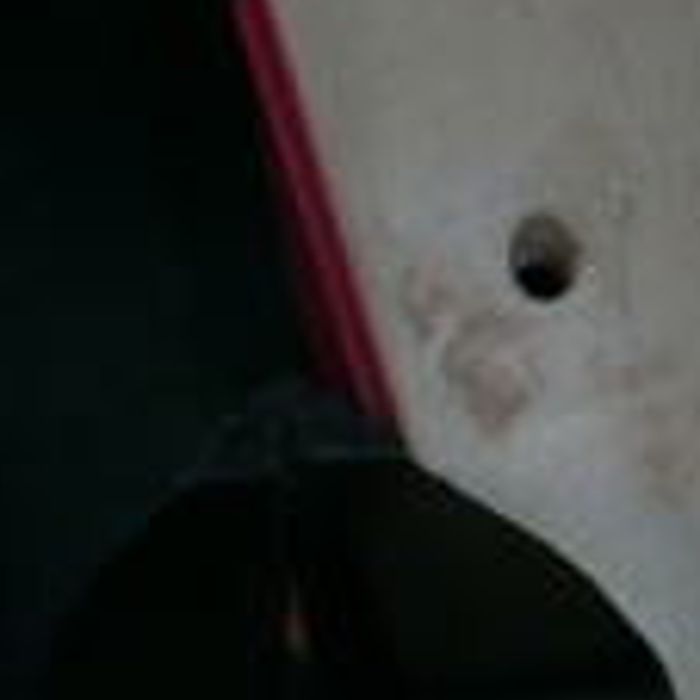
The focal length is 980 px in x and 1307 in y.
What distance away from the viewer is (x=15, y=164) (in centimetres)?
25.9

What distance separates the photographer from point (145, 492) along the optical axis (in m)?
0.226

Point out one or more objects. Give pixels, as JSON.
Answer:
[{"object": "drawer", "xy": [312, 232]}]

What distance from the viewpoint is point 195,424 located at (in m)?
0.230

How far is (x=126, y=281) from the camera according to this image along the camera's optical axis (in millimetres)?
244

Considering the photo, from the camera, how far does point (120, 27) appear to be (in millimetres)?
271

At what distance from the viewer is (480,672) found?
8.0 centimetres

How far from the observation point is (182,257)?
0.246 meters

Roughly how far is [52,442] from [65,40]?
0.094 metres

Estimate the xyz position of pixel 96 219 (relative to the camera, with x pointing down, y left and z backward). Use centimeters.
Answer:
(-2.6, 6.7, -25.1)

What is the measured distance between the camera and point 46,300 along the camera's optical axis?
0.244 meters

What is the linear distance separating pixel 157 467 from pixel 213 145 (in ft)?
0.225

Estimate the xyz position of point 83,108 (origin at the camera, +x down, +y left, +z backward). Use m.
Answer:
(-0.050, 0.074, -0.263)
